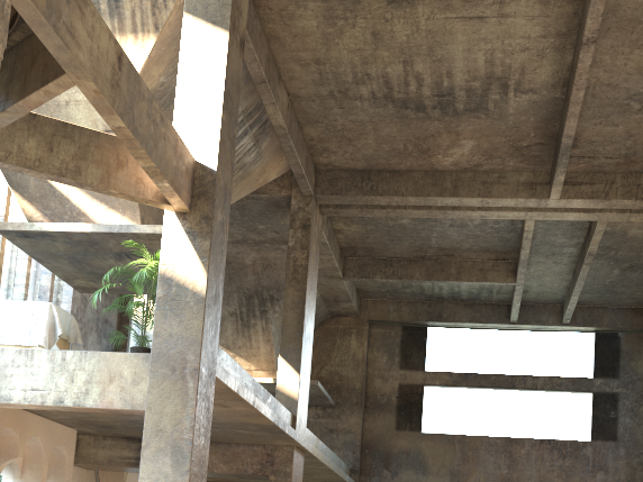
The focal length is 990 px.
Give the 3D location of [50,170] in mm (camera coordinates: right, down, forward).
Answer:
(-3017, -760, 11395)

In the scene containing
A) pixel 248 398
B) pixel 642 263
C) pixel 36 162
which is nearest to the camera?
pixel 36 162

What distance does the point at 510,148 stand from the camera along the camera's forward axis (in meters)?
18.6

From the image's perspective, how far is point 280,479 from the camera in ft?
59.7

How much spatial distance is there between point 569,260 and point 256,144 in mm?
9430

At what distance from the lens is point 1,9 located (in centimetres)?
573

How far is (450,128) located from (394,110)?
1.15 m

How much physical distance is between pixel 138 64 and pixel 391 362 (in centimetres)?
1575

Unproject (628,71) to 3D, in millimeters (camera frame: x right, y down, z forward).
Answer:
(4652, -2504, 15746)

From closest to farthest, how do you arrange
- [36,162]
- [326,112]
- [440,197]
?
[36,162] < [326,112] < [440,197]

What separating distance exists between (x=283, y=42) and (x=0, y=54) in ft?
33.8

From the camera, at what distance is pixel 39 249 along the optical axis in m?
15.7

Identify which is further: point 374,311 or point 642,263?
point 374,311

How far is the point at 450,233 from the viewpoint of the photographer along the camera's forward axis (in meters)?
23.0

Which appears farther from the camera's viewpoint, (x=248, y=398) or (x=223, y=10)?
(x=248, y=398)

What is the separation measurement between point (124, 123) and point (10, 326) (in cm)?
447

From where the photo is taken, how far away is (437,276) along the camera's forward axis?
24677mm

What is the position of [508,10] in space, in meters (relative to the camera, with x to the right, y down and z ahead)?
(2.58, -3.09, 14.50)

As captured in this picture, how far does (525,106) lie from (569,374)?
4049cm

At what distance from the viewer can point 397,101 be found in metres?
17.2

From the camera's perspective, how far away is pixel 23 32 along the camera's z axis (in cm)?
984

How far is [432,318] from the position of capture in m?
28.2

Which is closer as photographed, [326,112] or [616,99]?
[616,99]
